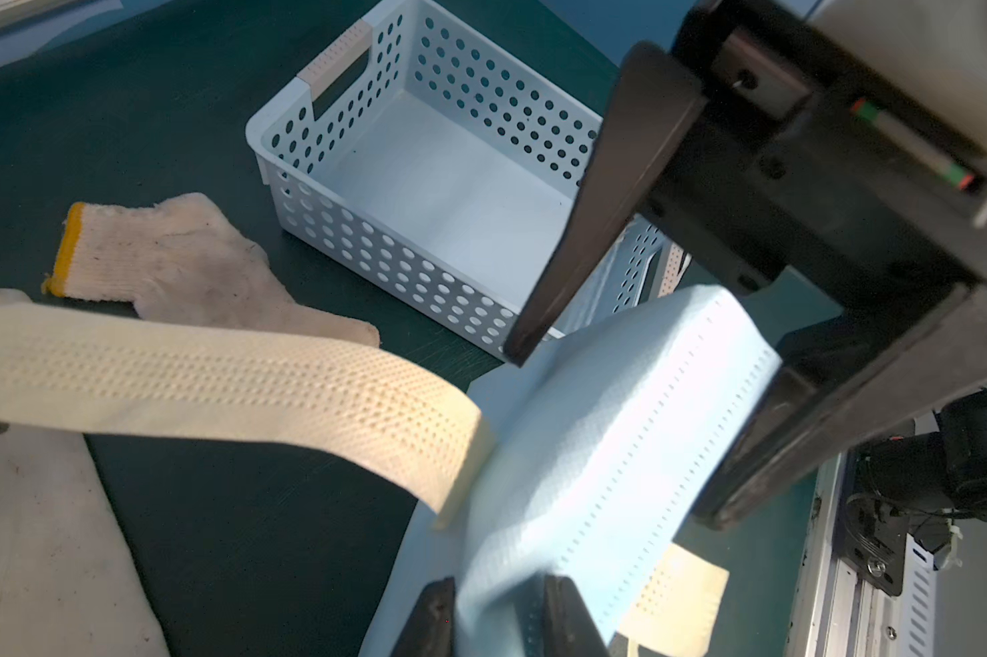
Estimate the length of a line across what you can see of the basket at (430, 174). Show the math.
Actual span ~ 21.5 cm
Edges: (355, 271), (494, 45)
Apparent span = sqrt((494 - 355)**2 + (271 - 45)**2) = 265 px
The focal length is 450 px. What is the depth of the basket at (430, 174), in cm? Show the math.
Distance from the camera = focal length * actual span / apparent span = 450 * 21.5 / 265 = 36.5 cm
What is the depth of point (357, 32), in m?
0.324
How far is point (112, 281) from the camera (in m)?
0.276
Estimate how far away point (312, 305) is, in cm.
32.3
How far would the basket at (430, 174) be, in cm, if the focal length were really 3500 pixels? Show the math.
Distance from the camera = focal length * actual span / apparent span = 3500 * 21.5 / 265 = 284.0 cm
